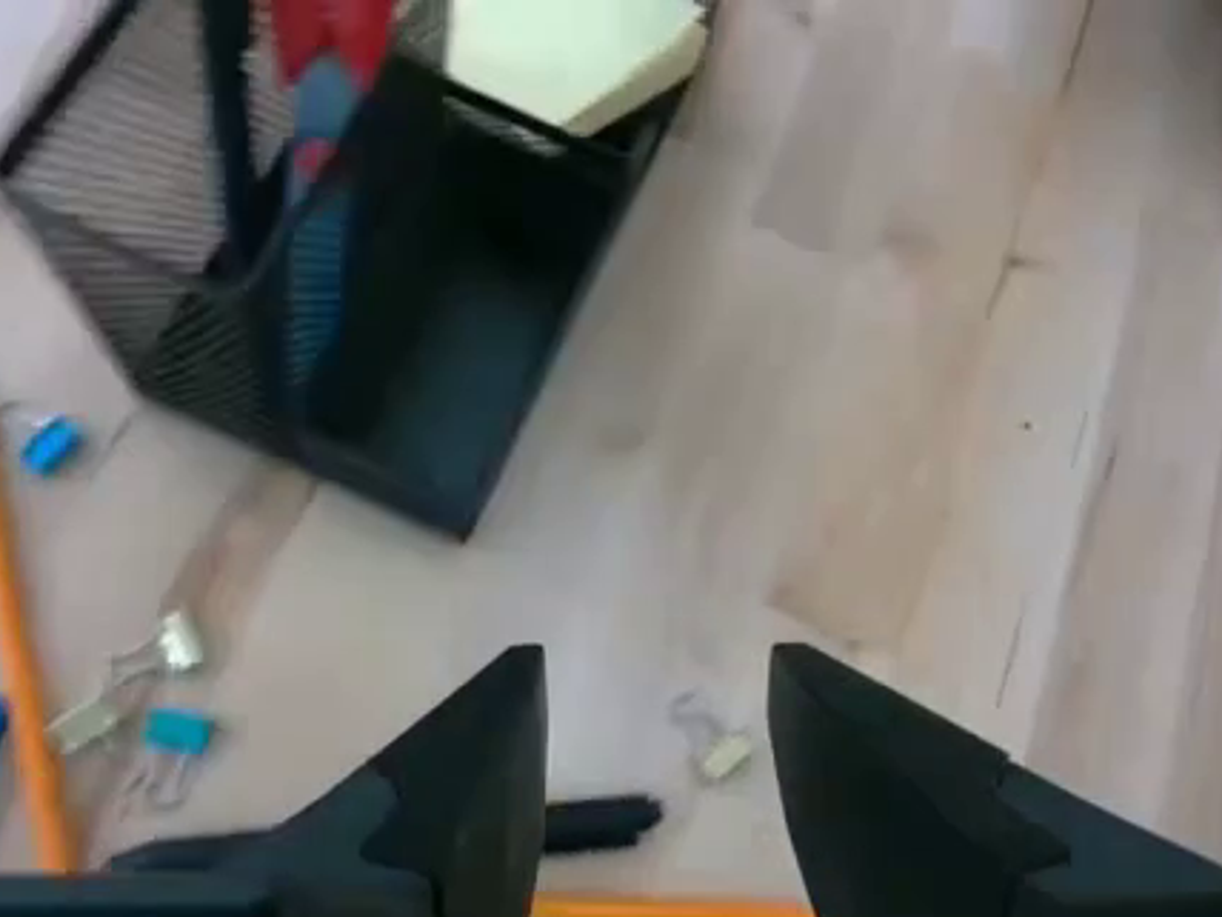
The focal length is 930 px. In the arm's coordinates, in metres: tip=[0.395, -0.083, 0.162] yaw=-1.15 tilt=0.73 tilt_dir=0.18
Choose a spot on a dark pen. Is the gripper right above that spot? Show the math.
Dark pen: at (598, 824)
Where the gripper would land: (496, 789)
Offset right in the image ≈ 0.027 m
Offset up in the image ≈ -0.009 m
Image right, in the arm's axes = (cos(yaw), sin(yaw)) = (cos(-1.15), sin(-1.15)) = (0.408, -0.913)
Image up, in the arm's axes = (-sin(yaw), cos(yaw)) = (0.913, 0.408)
Move = offset right * image right + offset up * image up = 0.027 * (0.408, -0.913) + (-0.009) * (0.913, 0.408) = (0.003, -0.028) m
Goal = tip + move = (0.395, -0.083) + (0.003, -0.028) = (0.398, -0.111) m
Length of the move = sqrt(0.003^2 + (-0.028)^2) = 0.028 m
Lined up (within 0.02 m)? 0.028 >= 0.02, so no
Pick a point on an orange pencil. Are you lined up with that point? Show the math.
Orange pencil: at (9, 621)
Where the gripper would land: (496, 789)
Offset right in the image ≈ -0.128 m
Offset up in the image ≈ 0.039 m
Image right, in the arm's axes = (cos(yaw), sin(yaw)) = (cos(-1.15), sin(-1.15)) = (0.408, -0.913)
Image up, in the arm's axes = (-sin(yaw), cos(yaw)) = (0.913, 0.408)
Move = offset right * image right + offset up * image up = -0.128 * (0.408, -0.913) + 0.039 * (0.913, 0.408) = (-0.017, 0.133) m
Goal = tip + move = (0.395, -0.083) + (-0.017, 0.133) = (0.378, 0.050) m
Length of the move = sqrt((-0.017)^2 + 0.133^2) = 0.134 m
Lined up (within 0.02 m)? 0.134 >= 0.02, so no
